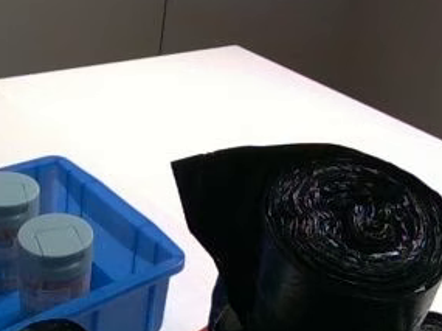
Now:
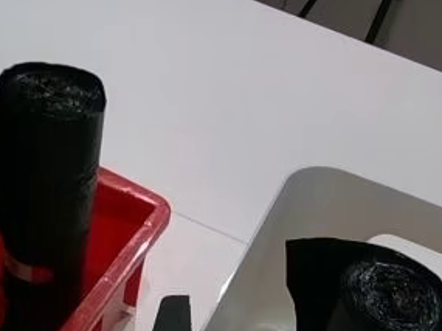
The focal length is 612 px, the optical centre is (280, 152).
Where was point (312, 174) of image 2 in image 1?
out of view
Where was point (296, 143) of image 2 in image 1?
out of view
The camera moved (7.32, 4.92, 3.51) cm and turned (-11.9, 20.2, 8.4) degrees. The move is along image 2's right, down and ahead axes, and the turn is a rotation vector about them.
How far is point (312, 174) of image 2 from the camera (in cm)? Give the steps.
Same point in image 1: out of view, so can't triangulate
Depth by eye ≈ 34.8 cm
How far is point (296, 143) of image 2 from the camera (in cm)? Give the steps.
Same point in image 1: out of view, so can't triangulate
Depth by eye ≈ 61.3 cm
